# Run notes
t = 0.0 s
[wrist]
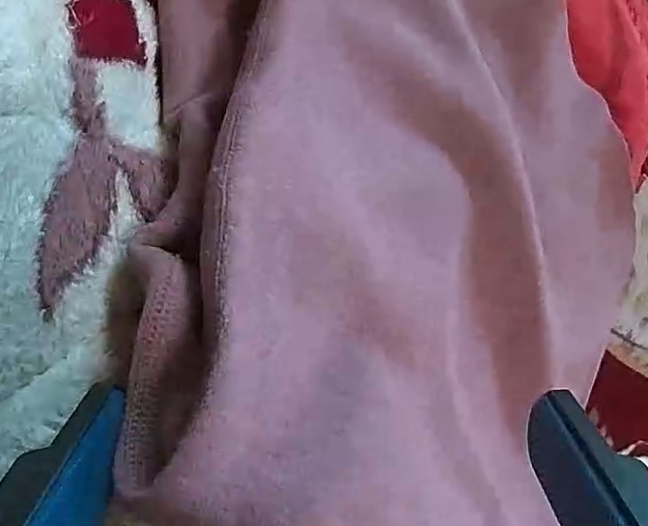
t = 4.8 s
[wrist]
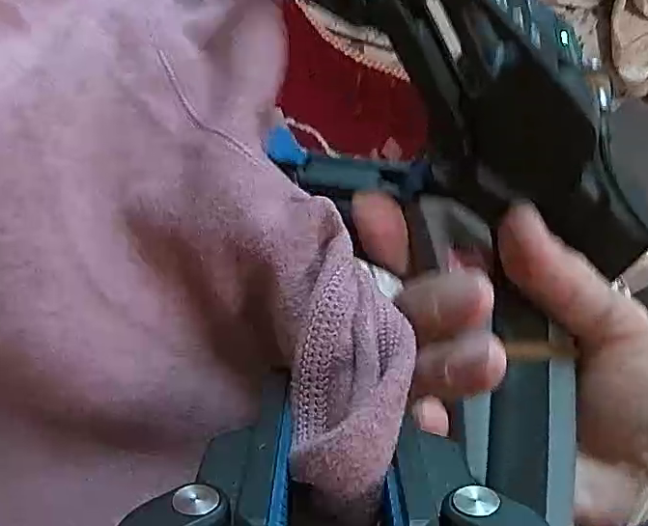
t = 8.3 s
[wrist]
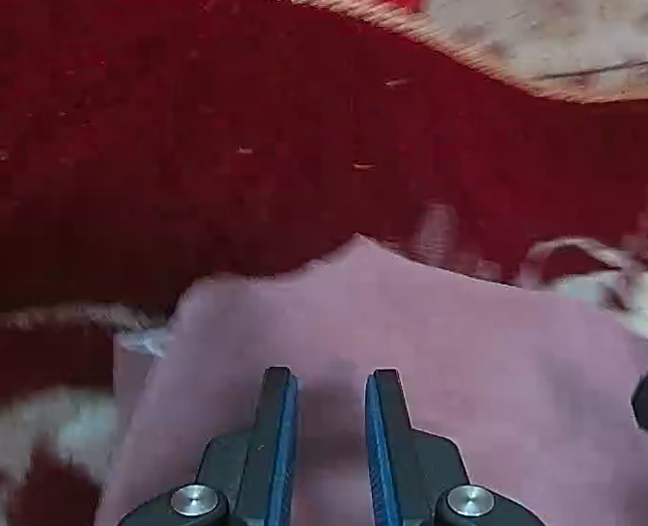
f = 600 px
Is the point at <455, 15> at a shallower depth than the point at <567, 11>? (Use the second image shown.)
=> Yes.
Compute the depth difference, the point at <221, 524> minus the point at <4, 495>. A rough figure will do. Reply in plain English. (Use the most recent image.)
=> Approximately -5 centimeters.
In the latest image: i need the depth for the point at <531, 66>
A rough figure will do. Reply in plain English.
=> The depth is 33 centimeters.
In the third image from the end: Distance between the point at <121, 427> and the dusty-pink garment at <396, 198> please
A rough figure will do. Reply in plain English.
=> They're about 12 centimeters apart.
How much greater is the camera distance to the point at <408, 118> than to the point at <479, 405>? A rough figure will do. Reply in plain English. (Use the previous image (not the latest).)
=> Roughly 41 centimeters.
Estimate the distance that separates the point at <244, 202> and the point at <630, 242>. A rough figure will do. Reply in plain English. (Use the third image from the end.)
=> I get 32 centimeters.
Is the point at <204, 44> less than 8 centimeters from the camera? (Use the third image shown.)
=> No.
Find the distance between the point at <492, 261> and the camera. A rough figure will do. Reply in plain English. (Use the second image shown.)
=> 20 centimeters or so.
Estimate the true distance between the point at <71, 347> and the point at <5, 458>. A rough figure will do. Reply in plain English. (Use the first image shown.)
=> It's about 3 centimeters.
